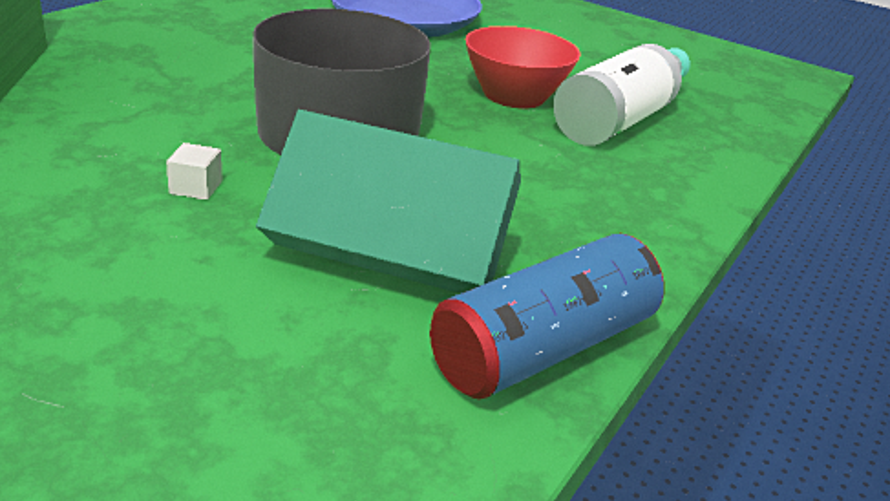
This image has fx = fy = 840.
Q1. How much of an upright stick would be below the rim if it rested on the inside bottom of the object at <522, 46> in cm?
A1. 4.0

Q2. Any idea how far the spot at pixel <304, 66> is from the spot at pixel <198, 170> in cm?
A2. 10.3

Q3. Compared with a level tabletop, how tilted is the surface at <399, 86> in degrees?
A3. 89

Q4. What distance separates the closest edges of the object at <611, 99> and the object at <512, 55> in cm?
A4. 1.4

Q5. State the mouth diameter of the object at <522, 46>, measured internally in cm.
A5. 9.9

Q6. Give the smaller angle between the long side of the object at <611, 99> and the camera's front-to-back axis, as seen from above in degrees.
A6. 35

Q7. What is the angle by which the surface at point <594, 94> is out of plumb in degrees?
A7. 0

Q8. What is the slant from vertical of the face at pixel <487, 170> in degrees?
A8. 48

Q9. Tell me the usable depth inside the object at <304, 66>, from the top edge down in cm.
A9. 7.1

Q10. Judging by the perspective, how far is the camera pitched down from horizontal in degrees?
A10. 33

